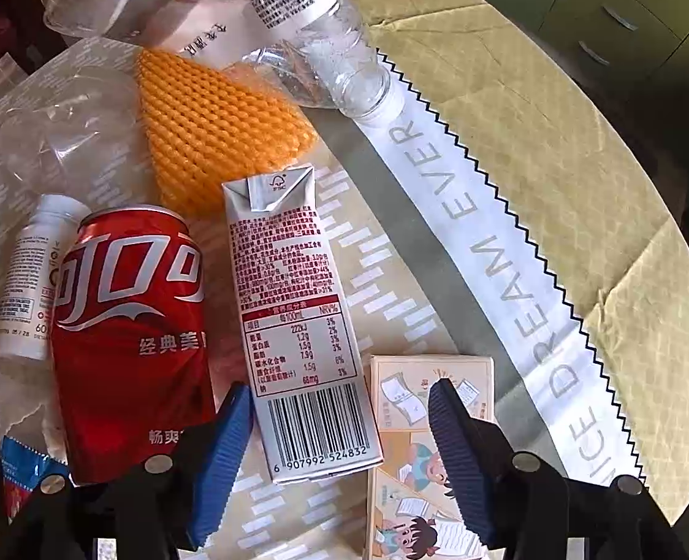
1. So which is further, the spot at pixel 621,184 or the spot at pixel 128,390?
The spot at pixel 621,184.
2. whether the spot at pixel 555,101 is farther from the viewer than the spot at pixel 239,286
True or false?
True.
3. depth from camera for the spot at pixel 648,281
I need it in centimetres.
19 cm.
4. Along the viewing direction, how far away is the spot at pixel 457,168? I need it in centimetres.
20 cm.
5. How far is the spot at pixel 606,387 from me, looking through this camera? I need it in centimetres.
17 cm.
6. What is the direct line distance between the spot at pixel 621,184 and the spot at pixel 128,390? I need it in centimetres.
31 cm.
